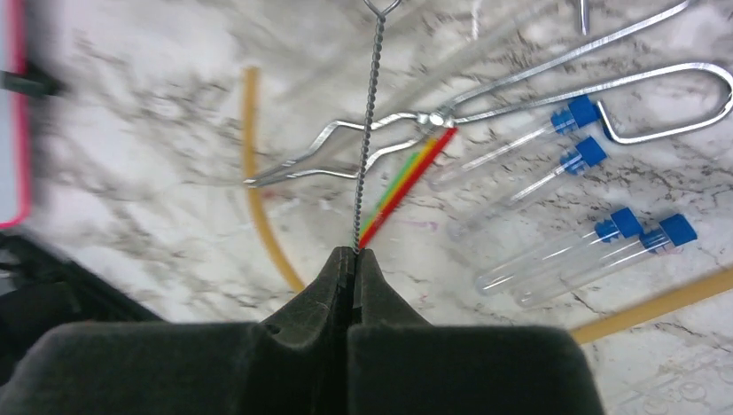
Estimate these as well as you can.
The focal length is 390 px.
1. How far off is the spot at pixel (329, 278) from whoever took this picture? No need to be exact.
0.11 m or so.
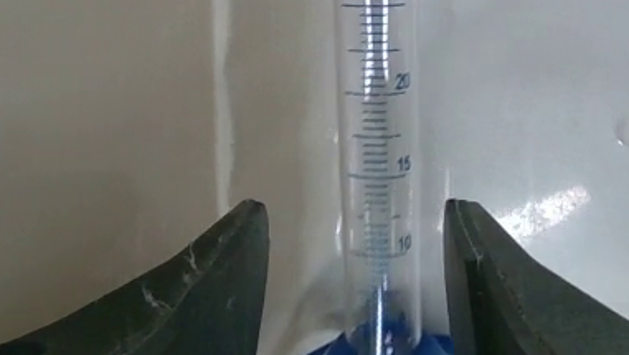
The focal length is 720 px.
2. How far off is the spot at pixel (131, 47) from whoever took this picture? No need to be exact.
0.20 m or so.
